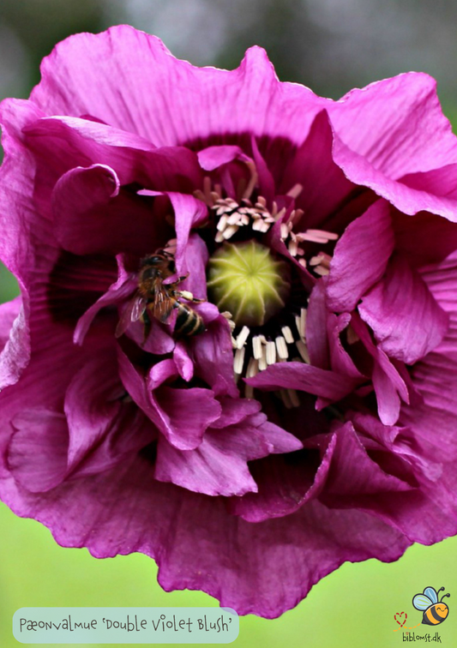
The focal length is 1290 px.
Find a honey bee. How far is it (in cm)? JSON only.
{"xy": [160, 298], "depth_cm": 19.5}
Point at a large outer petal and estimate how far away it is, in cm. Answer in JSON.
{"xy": [168, 89], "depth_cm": 19.7}
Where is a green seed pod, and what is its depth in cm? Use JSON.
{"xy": [248, 282], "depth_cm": 20.3}
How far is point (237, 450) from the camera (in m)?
0.191
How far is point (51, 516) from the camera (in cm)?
19.4
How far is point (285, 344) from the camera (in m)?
0.206
